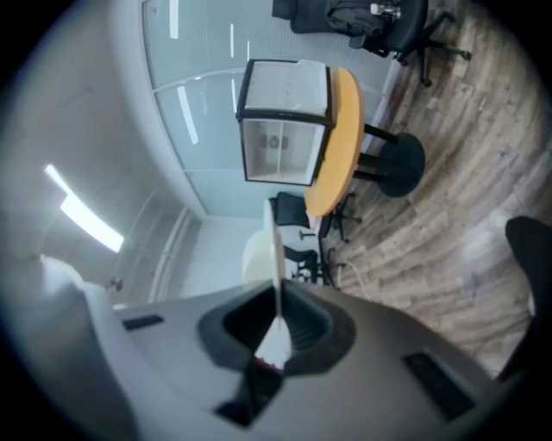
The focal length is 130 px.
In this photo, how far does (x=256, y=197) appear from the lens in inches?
76.65

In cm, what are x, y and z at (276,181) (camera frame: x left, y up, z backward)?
(0.9, 23.1, -80.6)

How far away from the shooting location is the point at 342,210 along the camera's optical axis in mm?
1575

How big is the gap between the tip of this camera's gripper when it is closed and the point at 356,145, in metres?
0.490

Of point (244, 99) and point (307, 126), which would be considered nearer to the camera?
point (244, 99)

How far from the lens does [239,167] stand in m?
1.517

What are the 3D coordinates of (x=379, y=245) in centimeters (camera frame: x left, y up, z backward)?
(-92.8, -25.4, -100.0)

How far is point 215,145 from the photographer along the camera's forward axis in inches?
50.18

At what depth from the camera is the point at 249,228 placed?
2.367m

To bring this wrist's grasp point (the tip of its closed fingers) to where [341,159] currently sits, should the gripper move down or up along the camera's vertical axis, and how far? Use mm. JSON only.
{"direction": "up", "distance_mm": 289}

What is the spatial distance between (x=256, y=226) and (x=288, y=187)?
3.394 feet

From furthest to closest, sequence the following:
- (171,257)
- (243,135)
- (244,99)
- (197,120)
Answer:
(171,257), (197,120), (243,135), (244,99)

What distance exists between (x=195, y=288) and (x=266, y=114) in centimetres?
249.5

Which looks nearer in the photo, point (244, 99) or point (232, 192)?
point (244, 99)

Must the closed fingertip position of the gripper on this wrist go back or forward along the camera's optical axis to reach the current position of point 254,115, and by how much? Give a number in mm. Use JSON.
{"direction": "forward", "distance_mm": 389}

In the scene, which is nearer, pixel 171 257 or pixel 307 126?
pixel 307 126

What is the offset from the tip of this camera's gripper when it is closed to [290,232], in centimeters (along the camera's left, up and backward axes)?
(-23.3, -21.7, -224.9)

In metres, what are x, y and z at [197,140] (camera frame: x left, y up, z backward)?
(0.918, 0.882, -1.222)

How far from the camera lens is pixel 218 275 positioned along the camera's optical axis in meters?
1.935

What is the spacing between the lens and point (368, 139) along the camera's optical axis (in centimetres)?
107.1

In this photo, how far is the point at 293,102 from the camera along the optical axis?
0.468 m

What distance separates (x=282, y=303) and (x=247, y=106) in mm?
706

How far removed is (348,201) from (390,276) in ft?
3.457

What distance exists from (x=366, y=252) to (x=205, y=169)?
7.127ft

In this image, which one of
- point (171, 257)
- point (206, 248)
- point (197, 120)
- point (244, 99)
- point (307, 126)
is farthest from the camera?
point (206, 248)

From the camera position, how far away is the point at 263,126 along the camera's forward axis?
2.363ft

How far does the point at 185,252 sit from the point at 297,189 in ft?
7.618
